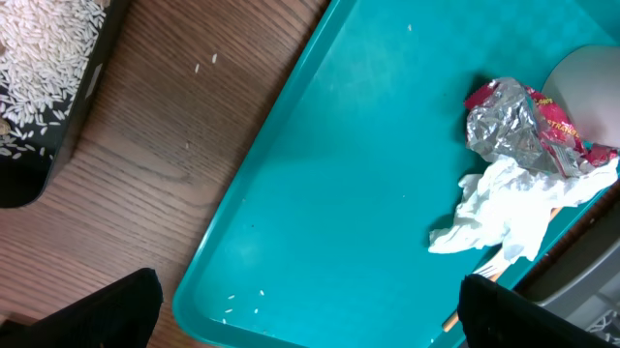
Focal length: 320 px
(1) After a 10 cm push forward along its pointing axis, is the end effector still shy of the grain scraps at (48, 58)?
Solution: yes
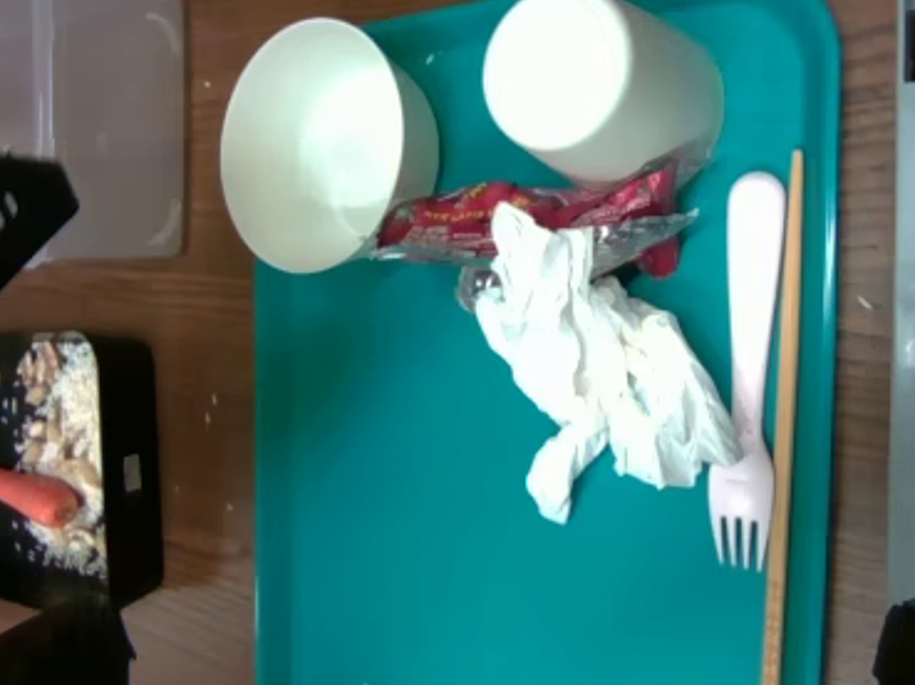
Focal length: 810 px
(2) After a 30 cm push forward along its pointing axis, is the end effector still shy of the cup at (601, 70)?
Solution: no
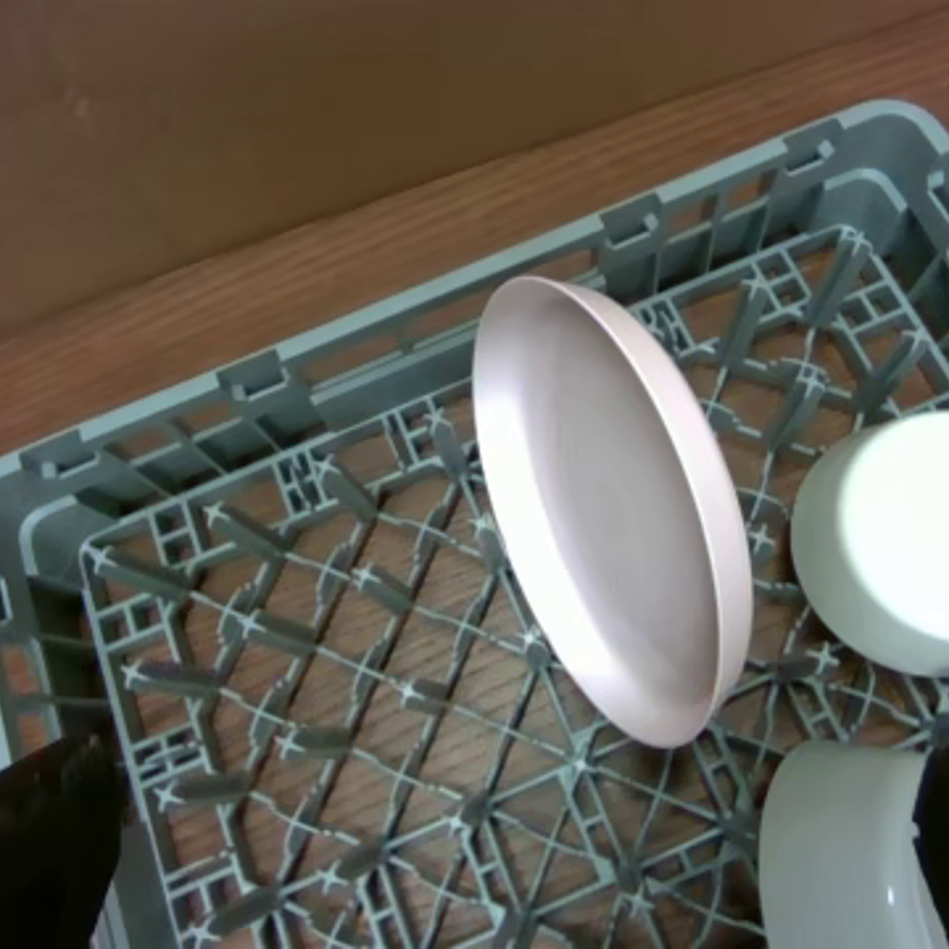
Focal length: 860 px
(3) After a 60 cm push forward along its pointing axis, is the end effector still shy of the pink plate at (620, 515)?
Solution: no
